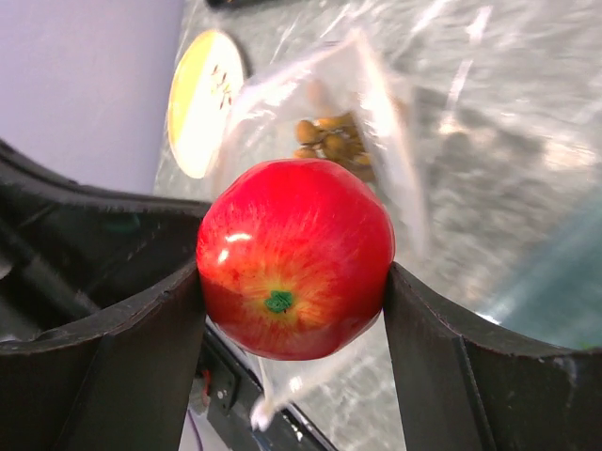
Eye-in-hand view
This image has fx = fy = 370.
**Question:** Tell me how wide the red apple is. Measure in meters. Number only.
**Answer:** 0.07

